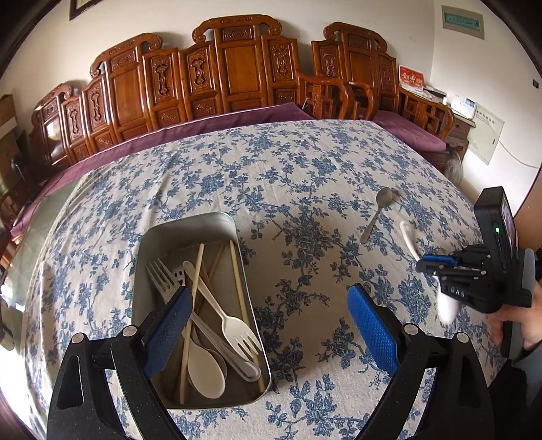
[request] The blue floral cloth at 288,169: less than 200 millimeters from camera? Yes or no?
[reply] No
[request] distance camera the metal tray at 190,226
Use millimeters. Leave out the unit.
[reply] 251
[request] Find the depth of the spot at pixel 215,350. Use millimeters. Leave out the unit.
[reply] 186
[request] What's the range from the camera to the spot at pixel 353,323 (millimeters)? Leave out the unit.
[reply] 202
